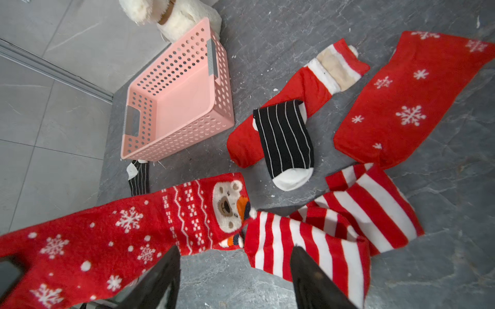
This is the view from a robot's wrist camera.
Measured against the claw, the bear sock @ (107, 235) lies left.
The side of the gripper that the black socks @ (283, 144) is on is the right.
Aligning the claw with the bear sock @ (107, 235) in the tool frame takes 12.0 centimeters left and 4.5 centimeters down.
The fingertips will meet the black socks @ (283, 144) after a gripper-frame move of 7.0 centimeters right, 2.1 centimeters down and 18.9 centimeters forward.
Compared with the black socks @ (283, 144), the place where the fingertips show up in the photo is lower.
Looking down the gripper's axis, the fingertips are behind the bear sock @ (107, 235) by 4.7 centimeters.
